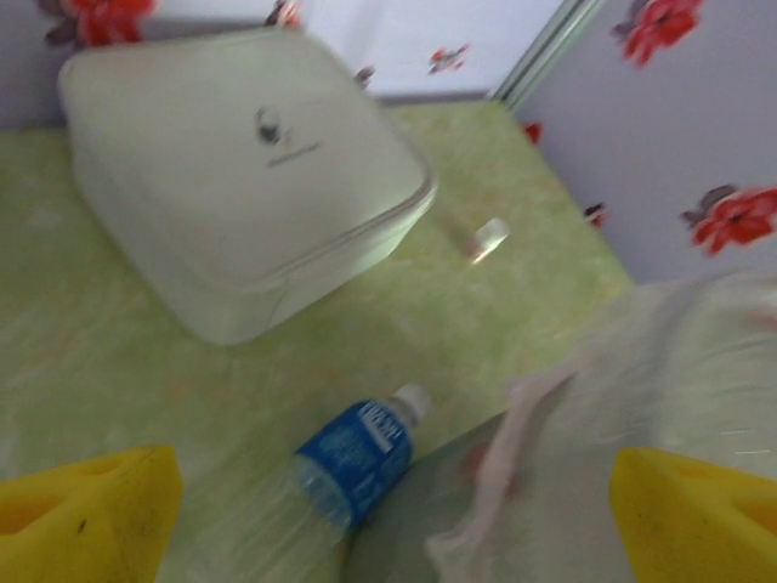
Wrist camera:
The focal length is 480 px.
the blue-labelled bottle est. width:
6 cm
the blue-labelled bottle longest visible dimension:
12 cm
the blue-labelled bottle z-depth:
32 cm
